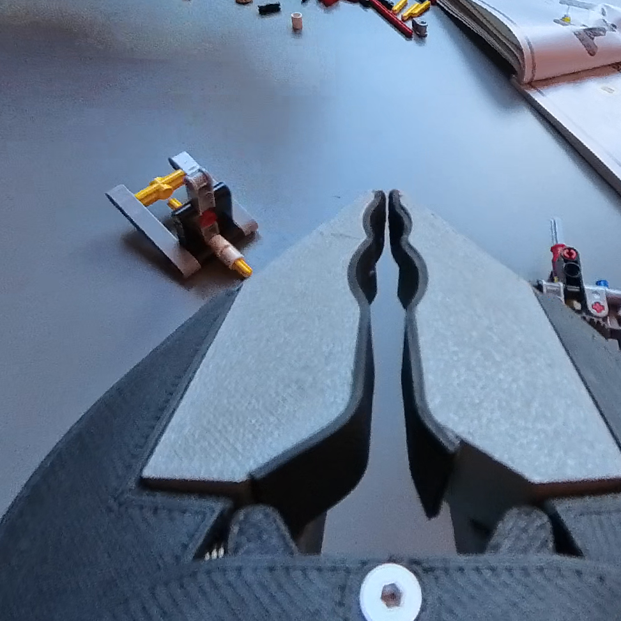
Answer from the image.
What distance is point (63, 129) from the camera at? Approximately 29.5 centimeters.
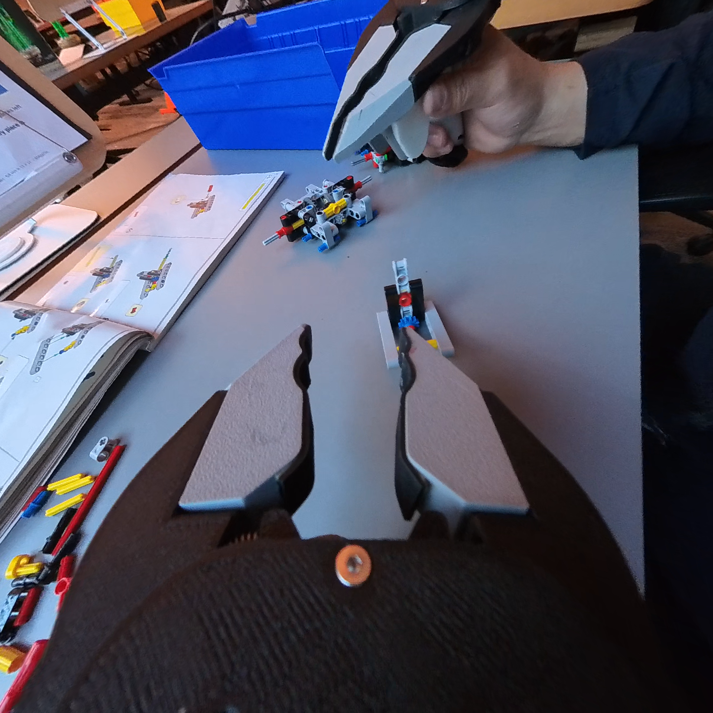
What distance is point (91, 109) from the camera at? Approximately 132.8 centimeters.
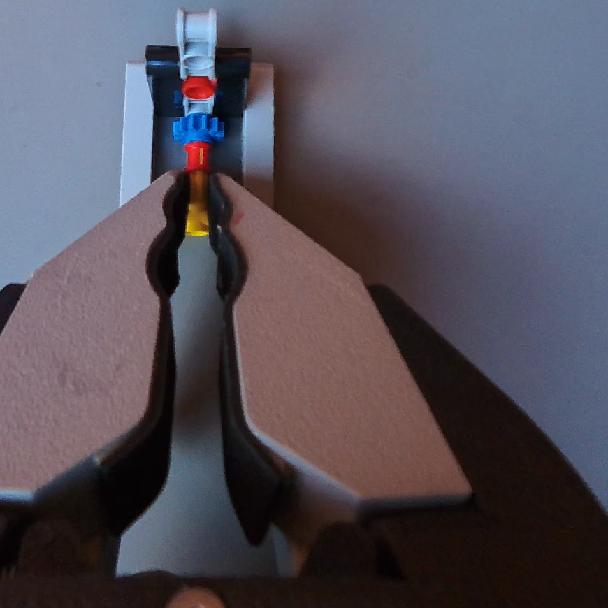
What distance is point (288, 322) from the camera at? Approximately 9.0 centimeters.
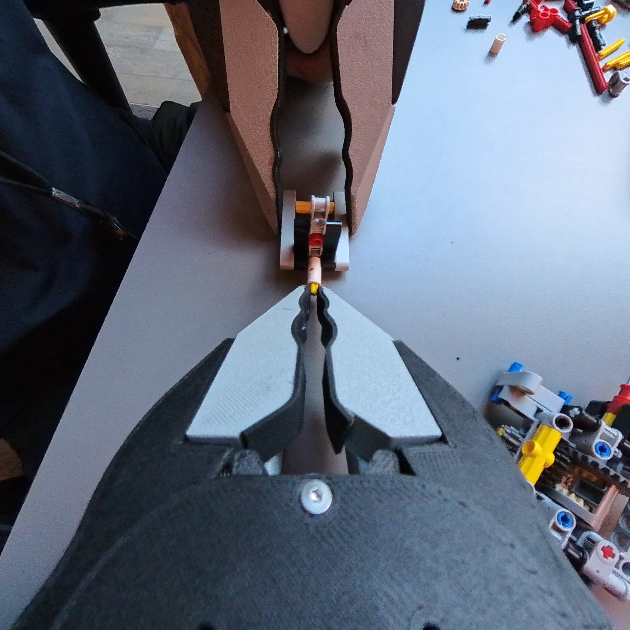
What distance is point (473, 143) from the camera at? Approximately 18.2 centimeters.
